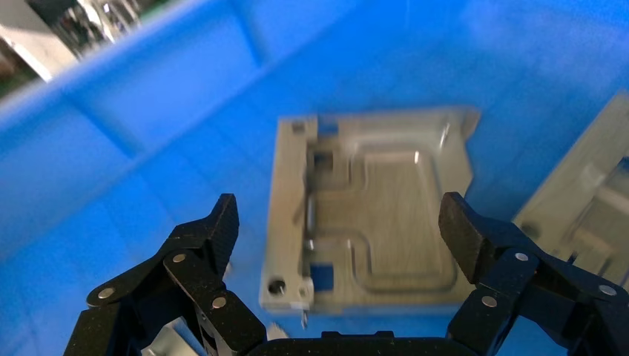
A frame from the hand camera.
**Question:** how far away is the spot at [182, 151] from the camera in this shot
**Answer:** Around 41.5 cm.

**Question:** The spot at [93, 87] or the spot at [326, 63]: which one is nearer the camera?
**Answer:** The nearer one is the spot at [93, 87].

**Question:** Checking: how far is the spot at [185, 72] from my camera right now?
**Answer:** Somewhere near 40.1 cm.

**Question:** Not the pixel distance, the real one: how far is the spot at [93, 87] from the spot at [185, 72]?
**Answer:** Looks like 10.2 cm.

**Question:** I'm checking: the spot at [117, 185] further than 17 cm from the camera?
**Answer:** yes

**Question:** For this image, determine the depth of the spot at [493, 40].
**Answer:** Looks like 42.2 cm.

